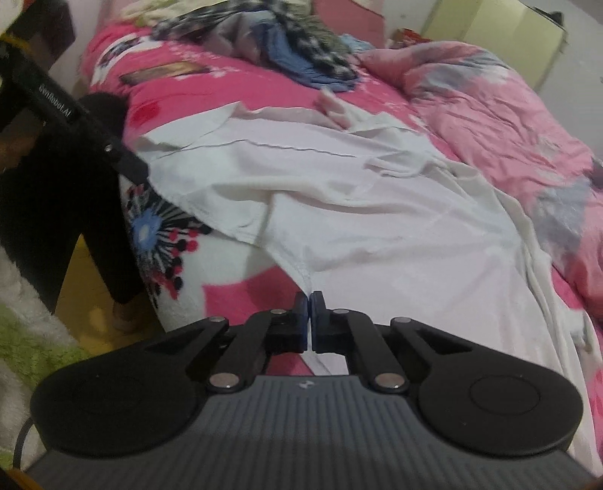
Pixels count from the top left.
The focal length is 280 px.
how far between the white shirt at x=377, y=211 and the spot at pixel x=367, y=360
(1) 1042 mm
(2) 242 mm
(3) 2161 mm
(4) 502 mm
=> (2)
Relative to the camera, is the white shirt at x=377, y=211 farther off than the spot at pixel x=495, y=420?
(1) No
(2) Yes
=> (2)
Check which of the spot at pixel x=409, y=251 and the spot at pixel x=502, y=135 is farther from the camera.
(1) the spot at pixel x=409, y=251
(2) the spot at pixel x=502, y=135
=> (2)
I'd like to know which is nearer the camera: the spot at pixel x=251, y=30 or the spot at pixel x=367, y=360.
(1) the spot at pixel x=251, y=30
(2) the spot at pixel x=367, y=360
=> (2)
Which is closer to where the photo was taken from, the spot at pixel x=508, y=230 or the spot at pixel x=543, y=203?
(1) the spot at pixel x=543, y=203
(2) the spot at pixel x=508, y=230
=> (2)
